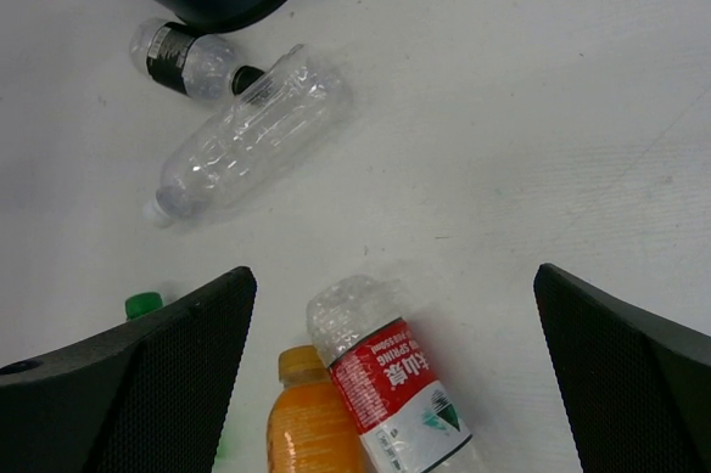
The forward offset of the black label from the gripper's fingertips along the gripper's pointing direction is 292 mm.
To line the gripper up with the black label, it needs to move 196 mm to the left.
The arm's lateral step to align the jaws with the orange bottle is 55 mm to the left.
